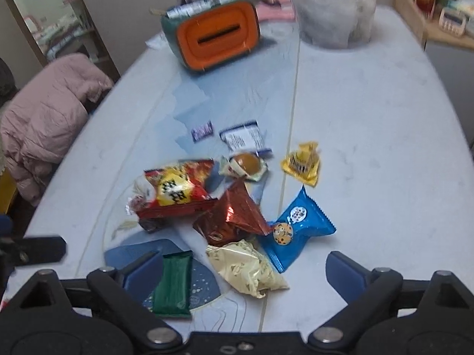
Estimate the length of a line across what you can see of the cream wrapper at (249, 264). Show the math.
Physical size ≈ 4.9 cm
Endpoints: (230, 285), (261, 253)
Size in the image = √((261 - 230)² + (285 - 253)²) = 45 px
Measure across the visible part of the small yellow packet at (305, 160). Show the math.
Physical size ≈ 6.2 cm
Endpoints: (295, 179), (316, 142)
Size in the image = √((316 - 295)² + (179 - 142)²) = 43 px
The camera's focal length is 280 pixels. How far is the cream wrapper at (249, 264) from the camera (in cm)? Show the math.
Distance = focal length × physical size / size in the image = 280 × 4.9 / 45 = 30.5 cm
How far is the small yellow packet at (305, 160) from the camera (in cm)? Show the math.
Distance = focal length × physical size / size in the image = 280 × 6.2 / 43 = 40.4 cm
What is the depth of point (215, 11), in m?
0.500
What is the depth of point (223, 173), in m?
0.391
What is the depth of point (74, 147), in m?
0.552
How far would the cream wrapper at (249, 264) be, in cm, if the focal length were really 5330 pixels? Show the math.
Distance = focal length × physical size / size in the image = 5330 × 4.9 / 45 = 580.4 cm
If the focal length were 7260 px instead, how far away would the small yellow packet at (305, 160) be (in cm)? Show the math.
Distance = focal length × physical size / size in the image = 7260 × 6.2 / 43 = 1046.8 cm
